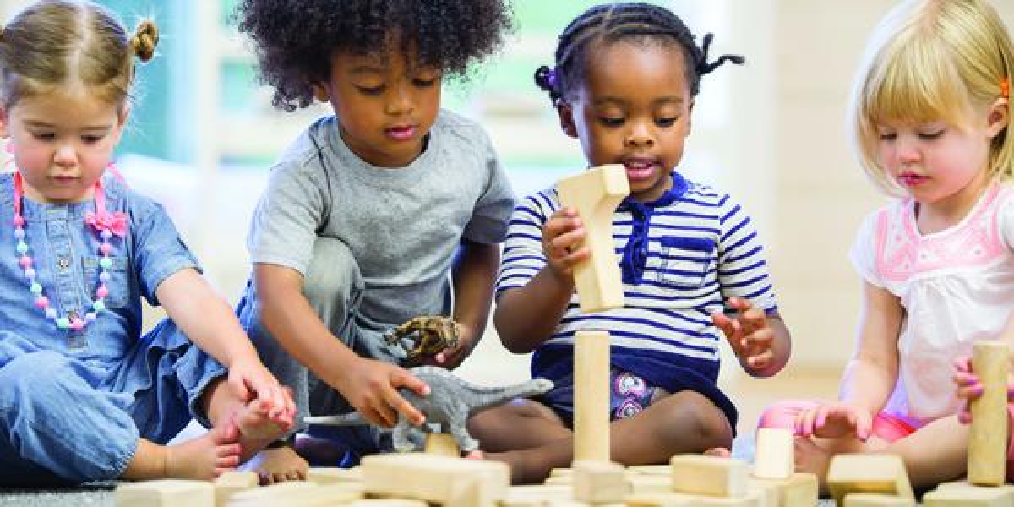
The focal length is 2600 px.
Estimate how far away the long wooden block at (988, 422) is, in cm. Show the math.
Endpoints: (992, 341), (986, 486)
Actual size ≈ 12.0 cm
Size in the image = √((992 - 986)² + (486 - 341)²) = 145 px
Depth = focal length × actual size / size in the image = 2600 × 12.0 / 145 = 215.2 cm
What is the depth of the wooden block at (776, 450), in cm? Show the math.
Endpoints: (774, 427), (774, 479)
Actual size ≈ 4.2 cm
Size in the image = 479 - 427 = 52 px
Depth = focal length × actual size / size in the image = 2600 × 4.2 / 52 = 210.0 cm
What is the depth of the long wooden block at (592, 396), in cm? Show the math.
Endpoints: (592, 331), (592, 462)
Actual size ≈ 10.2 cm
Size in the image = 462 - 331 = 131 px
Depth = focal length × actual size / size in the image = 2600 × 10.2 / 131 = 202.4 cm
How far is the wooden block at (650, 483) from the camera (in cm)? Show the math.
Endpoints: (630, 483), (671, 483)
Actual size ≈ 3.2 cm
Size in the image = 671 - 630 = 41 px
Depth = focal length × actual size / size in the image = 2600 × 3.2 / 41 = 202.9 cm
